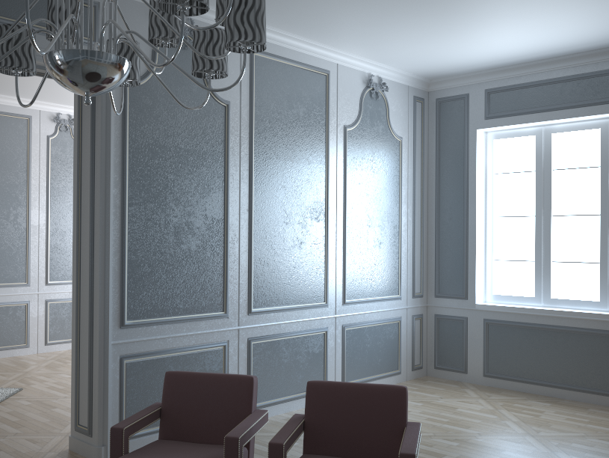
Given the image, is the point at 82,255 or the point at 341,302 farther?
the point at 341,302

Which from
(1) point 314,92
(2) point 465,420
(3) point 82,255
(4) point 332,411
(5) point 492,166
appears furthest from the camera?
(5) point 492,166

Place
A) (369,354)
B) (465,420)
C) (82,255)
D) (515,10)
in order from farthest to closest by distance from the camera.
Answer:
(369,354), (465,420), (515,10), (82,255)

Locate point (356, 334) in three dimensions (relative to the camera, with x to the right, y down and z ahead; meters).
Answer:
(0.42, 0.87, 5.43)

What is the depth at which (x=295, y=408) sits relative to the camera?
489cm

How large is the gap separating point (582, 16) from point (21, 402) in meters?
4.87

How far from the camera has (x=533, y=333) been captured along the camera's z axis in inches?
218

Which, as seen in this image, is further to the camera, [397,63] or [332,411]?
[397,63]

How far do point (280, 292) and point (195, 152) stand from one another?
122 cm

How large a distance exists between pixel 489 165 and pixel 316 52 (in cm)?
198

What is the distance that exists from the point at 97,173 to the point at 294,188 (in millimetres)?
1584

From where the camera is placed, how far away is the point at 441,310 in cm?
612

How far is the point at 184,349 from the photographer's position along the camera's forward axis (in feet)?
13.6

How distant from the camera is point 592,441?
4.21m

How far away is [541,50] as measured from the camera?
5.20m

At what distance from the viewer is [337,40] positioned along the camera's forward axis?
4956 millimetres

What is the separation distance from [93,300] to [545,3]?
3.29 m

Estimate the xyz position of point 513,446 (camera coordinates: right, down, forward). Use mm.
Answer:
(1289, 1338, 4094)

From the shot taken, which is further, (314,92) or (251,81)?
(314,92)

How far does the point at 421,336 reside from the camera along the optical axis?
6138 millimetres

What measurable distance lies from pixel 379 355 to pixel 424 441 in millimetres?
1534

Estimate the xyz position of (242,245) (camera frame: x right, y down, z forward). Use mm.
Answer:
(-424, 110, 4514)

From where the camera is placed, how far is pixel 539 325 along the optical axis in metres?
5.49
